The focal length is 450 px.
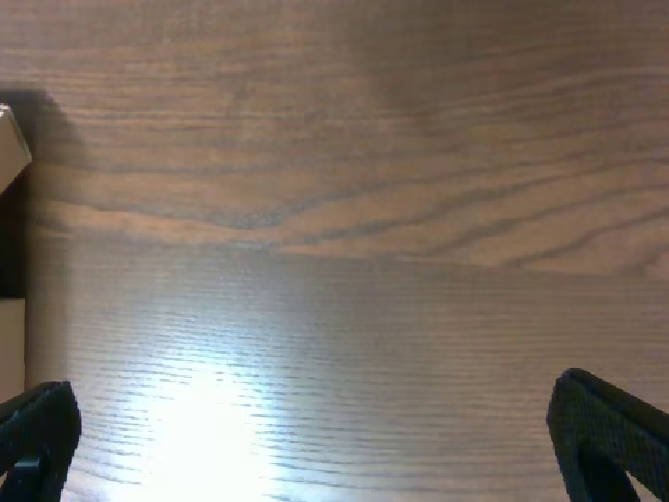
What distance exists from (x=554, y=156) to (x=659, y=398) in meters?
0.158

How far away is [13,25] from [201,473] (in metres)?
0.335

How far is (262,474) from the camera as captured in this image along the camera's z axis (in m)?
0.298

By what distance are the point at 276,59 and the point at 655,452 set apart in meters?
0.280

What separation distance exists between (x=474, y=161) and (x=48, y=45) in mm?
296

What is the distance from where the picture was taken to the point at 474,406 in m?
0.290

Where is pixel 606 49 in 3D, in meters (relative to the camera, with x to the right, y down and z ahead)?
(0.161, -0.120, 0.279)

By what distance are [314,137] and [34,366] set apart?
25.2 centimetres

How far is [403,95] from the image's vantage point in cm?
28.5

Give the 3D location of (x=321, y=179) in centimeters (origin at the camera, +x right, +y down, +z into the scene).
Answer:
(-0.9, -4.6, 28.9)

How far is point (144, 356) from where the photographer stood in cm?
29.9

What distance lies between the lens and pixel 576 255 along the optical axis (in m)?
0.284

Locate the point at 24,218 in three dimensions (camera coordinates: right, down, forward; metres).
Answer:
(-0.217, -0.023, 0.299)

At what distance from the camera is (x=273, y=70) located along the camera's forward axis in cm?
28.8

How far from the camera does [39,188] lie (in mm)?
297

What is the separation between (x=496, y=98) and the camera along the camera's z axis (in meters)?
0.283

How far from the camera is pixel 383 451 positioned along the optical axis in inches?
11.57

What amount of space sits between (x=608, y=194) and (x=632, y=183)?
0.015m
